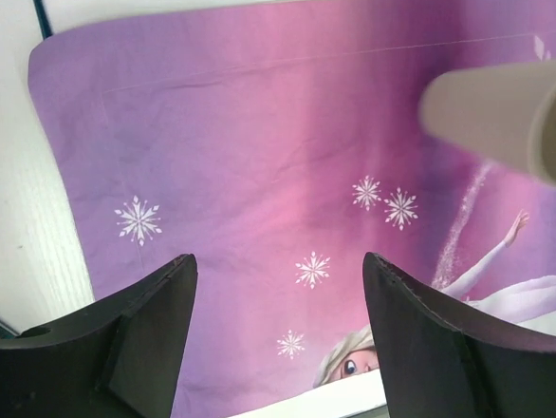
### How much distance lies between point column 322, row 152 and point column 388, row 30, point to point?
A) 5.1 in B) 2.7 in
A

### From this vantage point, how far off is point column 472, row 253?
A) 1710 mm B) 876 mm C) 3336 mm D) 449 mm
D

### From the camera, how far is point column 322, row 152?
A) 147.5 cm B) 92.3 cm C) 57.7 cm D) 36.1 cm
D

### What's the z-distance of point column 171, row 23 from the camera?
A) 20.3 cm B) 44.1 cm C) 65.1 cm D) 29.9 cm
D

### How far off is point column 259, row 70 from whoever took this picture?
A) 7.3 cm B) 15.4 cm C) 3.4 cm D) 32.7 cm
D

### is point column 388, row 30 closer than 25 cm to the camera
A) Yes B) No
B

